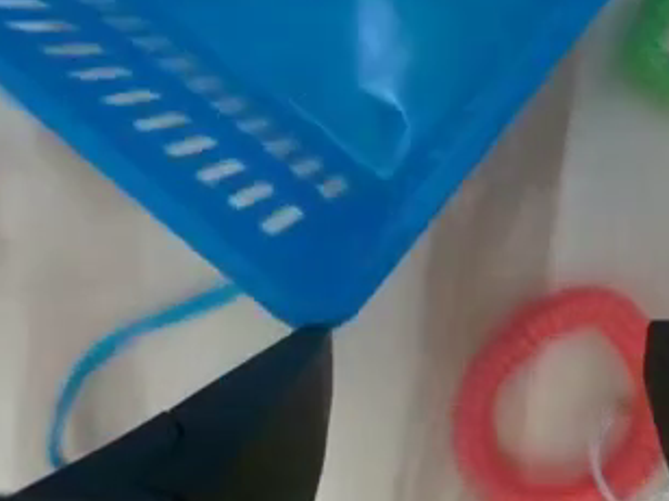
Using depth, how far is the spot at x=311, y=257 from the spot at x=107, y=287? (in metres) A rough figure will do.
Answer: 0.07 metres
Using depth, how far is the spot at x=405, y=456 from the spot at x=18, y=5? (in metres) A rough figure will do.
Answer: 0.13 metres
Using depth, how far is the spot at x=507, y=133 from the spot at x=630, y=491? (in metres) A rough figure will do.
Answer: 0.08 metres
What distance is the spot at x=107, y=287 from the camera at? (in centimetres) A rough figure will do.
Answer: 18 centimetres
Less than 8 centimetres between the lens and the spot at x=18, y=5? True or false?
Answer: false
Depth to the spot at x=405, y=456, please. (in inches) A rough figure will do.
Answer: 6 inches
